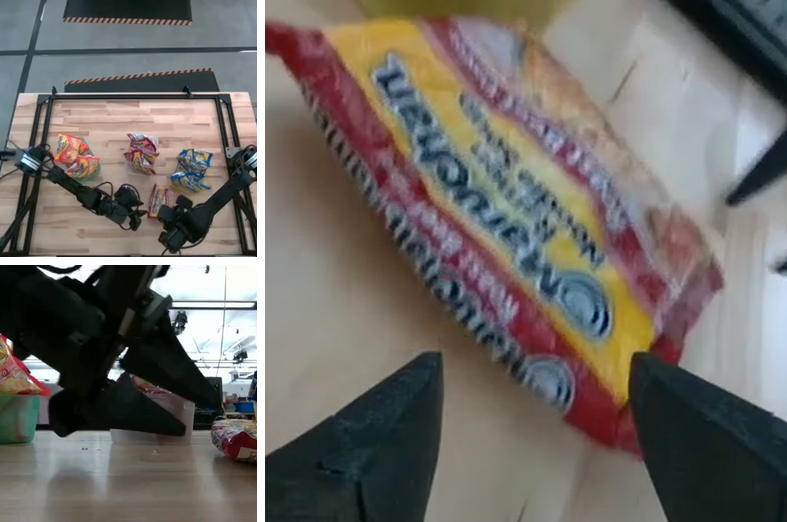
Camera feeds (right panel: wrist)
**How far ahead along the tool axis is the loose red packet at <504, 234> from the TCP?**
37 millimeters ahead.

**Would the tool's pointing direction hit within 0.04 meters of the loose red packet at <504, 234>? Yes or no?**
yes

